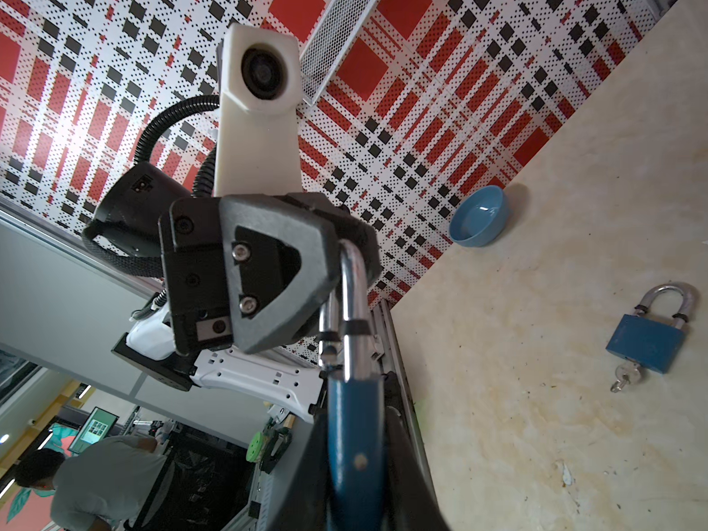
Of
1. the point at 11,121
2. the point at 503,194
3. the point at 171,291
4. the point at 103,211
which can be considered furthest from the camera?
the point at 11,121

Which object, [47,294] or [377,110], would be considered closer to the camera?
[377,110]

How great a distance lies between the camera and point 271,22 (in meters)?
0.501

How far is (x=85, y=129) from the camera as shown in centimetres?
56.0

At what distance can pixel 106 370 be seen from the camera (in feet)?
2.773

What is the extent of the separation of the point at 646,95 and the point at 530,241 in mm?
244

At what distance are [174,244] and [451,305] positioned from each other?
490 millimetres

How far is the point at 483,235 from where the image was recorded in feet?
1.691

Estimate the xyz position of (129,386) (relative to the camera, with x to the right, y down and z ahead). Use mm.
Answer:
(-656, 329, 877)

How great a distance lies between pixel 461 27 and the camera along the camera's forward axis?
1.723 feet

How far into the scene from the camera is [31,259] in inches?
26.57

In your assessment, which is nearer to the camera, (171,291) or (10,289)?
(171,291)

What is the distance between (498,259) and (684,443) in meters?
0.302

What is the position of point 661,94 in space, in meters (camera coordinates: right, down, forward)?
(0.419, -0.219, 0.411)

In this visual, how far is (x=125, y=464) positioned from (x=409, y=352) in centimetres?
226.5

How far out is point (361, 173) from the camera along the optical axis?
0.627 meters

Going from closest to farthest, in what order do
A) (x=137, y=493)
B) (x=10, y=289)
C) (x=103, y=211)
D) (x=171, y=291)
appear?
(x=171, y=291) → (x=103, y=211) → (x=10, y=289) → (x=137, y=493)

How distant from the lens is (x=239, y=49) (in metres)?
0.132

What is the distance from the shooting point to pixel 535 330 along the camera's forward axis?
1.281 ft

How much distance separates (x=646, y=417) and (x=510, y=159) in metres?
0.498

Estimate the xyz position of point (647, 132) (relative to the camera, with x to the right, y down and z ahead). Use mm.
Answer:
(387, -165, 398)

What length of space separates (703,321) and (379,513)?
356mm

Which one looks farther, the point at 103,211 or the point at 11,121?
the point at 11,121
